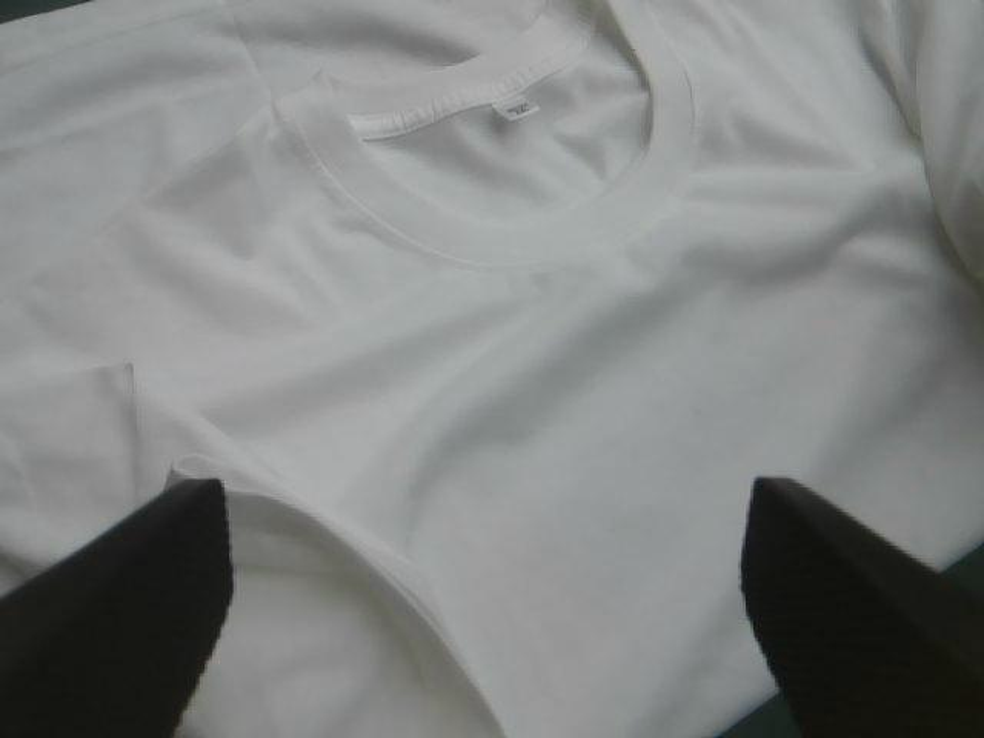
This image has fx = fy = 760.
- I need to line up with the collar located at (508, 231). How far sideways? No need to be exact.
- 1 cm to the right
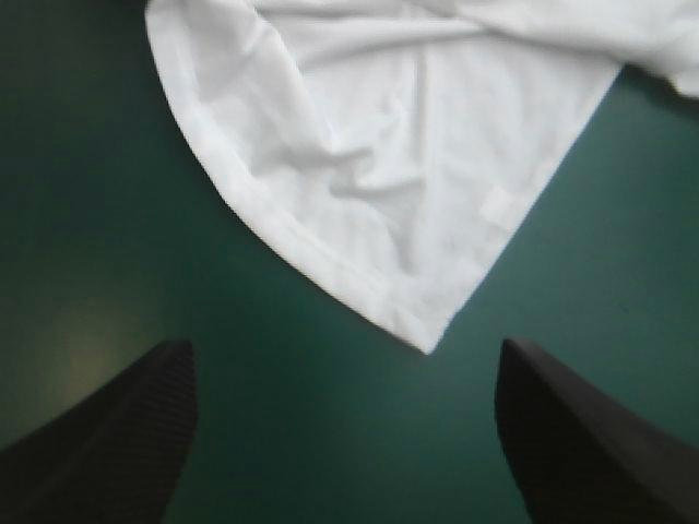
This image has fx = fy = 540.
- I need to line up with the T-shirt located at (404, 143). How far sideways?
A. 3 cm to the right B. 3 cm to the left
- A
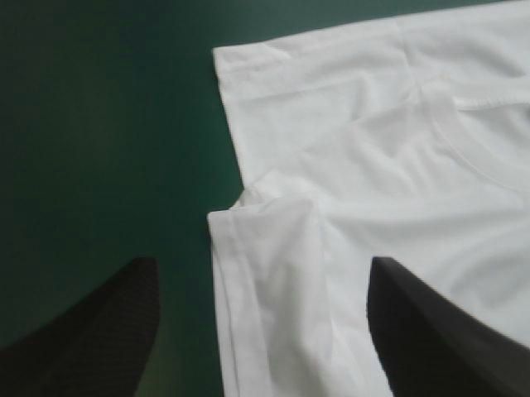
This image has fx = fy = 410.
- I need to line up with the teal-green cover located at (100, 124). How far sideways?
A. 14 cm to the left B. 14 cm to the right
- A
